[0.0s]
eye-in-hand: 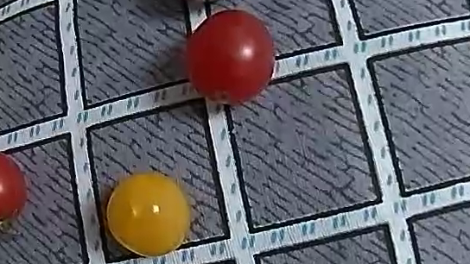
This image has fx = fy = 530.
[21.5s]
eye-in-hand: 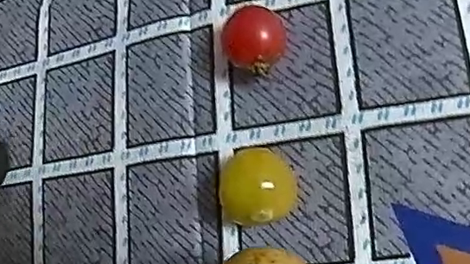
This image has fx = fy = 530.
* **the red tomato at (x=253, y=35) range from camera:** 15.1 cm
